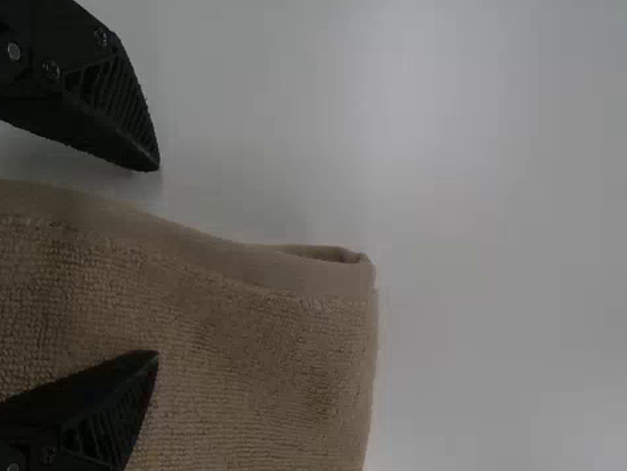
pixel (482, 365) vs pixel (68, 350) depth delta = 123 mm
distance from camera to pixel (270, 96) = 225 mm
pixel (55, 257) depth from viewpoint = 181 mm
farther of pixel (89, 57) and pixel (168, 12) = Pixel (168, 12)
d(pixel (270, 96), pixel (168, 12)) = 50 mm
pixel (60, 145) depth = 183 mm
